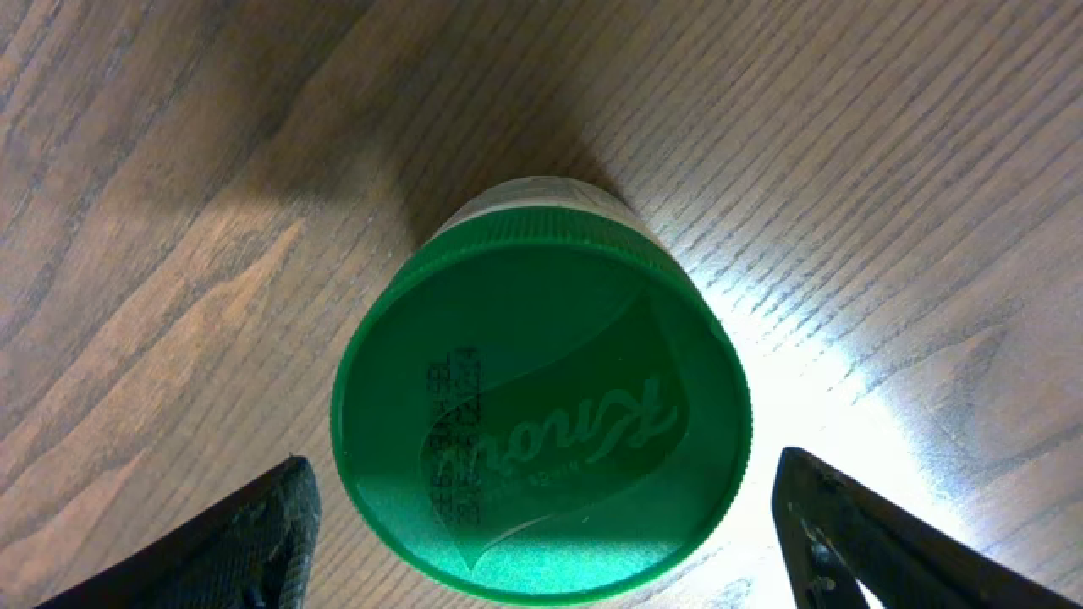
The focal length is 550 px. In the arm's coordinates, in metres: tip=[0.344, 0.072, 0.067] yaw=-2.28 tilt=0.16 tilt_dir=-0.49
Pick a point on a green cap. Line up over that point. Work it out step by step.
Green cap: pixel (544, 413)
Where the gripper would land: (535, 503)
Gap right in the picture ~ 0.002 m
Gap up in the picture ~ 0.020 m
Picture right, in the arm's axes = (cos(yaw), sin(yaw)) = (cos(-2.28), sin(-2.28)) = (-0.651, -0.759)
Picture up, in the arm's axes = (-sin(yaw), cos(yaw)) = (0.759, -0.651)
Move = gap right * picture right + gap up * picture up = 0.002 * (-0.651, -0.759) + 0.020 * (0.759, -0.651) = (0.014, -0.015) m
Target = tip + move = (0.344, 0.072) + (0.014, -0.015) = (0.358, 0.057) m
Distance to move = sqrt(0.014**2 + (-0.015)**2) = 0.021 m
Lined up before moving (within 0.02 m)? 0.021 >= 0.02, so no
